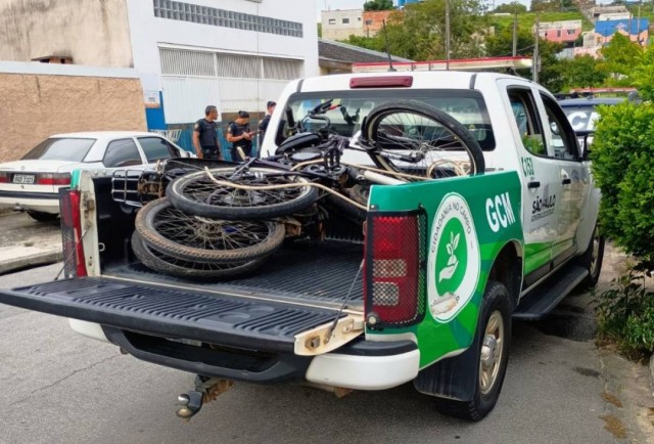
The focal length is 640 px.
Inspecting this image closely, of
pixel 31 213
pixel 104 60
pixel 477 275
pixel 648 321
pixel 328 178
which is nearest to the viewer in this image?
pixel 477 275

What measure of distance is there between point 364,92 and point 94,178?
210cm

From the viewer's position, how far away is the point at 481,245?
3.41 metres

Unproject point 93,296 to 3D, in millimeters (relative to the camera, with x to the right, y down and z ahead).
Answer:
(-1197, 380, 3287)

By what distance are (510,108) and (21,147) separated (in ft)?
37.6

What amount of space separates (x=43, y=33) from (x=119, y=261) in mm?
15237

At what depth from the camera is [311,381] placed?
2803 mm

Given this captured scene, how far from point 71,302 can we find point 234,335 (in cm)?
101

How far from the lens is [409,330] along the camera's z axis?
9.24ft

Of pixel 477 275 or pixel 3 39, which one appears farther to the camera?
pixel 3 39

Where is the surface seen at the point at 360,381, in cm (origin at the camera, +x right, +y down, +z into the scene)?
(14, 67, 272)

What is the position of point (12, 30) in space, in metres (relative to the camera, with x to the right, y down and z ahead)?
(-8.69, -5.30, 17.73)

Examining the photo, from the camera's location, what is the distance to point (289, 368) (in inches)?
108

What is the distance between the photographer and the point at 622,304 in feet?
16.9

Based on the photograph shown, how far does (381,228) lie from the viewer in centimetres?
275

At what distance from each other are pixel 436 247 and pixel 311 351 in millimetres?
764

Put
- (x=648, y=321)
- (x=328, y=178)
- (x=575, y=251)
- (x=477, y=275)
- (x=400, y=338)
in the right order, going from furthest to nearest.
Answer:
(x=575, y=251)
(x=648, y=321)
(x=328, y=178)
(x=477, y=275)
(x=400, y=338)

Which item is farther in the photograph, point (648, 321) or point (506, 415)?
point (648, 321)

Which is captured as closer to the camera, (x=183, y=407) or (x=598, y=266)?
(x=183, y=407)

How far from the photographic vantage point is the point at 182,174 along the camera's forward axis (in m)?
4.19

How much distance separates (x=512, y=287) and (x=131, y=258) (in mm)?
2469

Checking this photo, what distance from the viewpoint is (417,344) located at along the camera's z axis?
9.39 ft

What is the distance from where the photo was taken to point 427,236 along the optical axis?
2.85 meters
